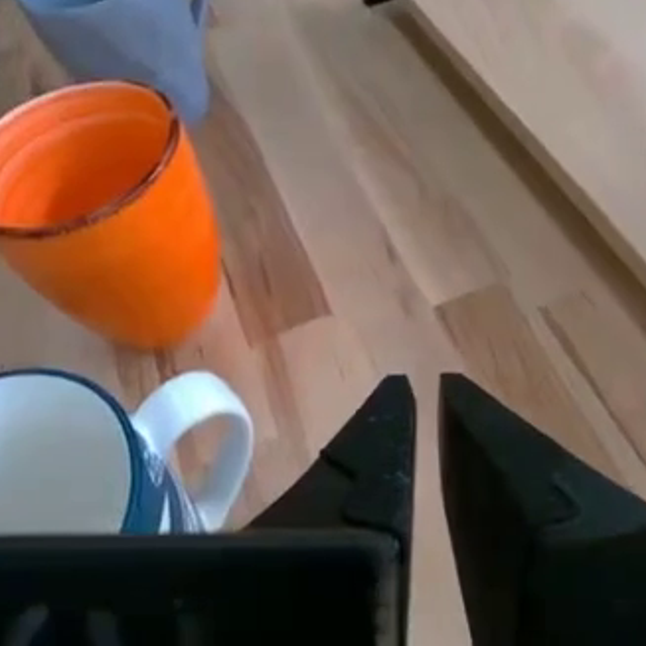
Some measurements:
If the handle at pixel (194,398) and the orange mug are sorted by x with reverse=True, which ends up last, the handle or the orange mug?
The orange mug.
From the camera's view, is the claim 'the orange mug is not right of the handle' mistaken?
No.
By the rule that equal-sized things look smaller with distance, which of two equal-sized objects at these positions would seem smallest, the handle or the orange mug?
The orange mug.
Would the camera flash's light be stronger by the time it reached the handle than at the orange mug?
Yes.
